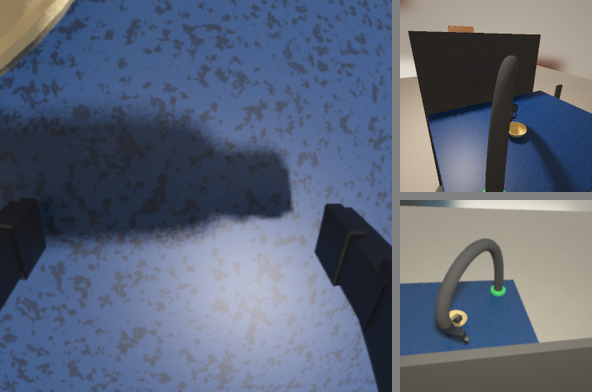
Camera-to-spot at [317, 296] range? Reply in plain English. Answer: Its depth is about 129 mm.
distance camera the spot at [162, 299]
Reply in plain English. Answer: About 115 mm from the camera.
Let me know whether the spot at [128, 106] is farther from the camera than 60 mm. True or false? Answer: True.
